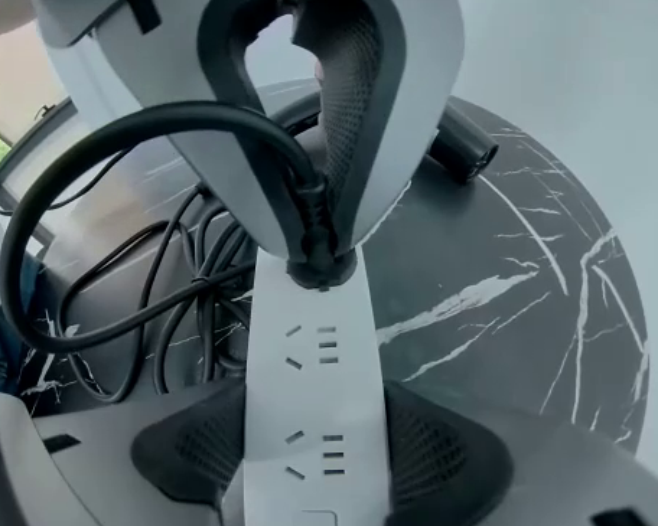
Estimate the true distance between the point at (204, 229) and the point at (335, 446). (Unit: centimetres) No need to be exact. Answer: approx. 15 cm
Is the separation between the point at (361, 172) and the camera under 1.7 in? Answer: nope
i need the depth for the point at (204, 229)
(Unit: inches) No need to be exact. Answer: approx. 6 in
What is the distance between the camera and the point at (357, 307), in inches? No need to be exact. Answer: approx. 4 in
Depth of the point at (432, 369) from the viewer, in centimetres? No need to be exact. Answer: approx. 10 cm
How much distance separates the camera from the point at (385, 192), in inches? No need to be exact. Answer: approx. 3 in
